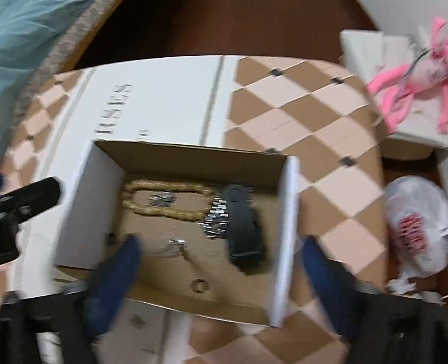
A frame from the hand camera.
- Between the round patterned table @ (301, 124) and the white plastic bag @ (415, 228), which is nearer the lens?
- The round patterned table, I think.
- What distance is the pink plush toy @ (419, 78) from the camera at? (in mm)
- Somewhere near 487 millimetres.
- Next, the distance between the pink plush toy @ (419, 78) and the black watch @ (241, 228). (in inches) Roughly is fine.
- That's roughly 28 inches.
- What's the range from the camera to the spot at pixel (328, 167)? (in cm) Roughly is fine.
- 24 centimetres.
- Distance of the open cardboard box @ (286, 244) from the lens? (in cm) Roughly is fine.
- The open cardboard box @ (286, 244) sits about 15 centimetres away.
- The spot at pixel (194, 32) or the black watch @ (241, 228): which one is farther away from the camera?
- Farther: the spot at pixel (194, 32)
